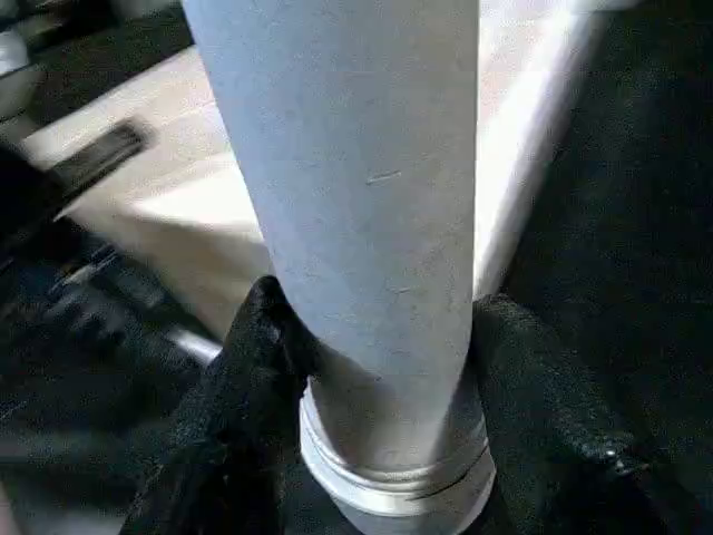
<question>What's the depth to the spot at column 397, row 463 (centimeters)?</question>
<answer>8.4 cm</answer>
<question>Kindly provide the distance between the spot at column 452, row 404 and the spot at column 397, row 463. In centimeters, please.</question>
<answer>1.7 cm</answer>
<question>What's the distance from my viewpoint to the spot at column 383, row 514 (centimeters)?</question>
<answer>8.8 cm</answer>
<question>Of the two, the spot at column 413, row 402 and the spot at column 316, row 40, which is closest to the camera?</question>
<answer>the spot at column 316, row 40</answer>
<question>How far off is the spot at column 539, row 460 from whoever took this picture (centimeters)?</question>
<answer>5.9 cm</answer>
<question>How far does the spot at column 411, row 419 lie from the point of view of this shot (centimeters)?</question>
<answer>7.8 cm</answer>
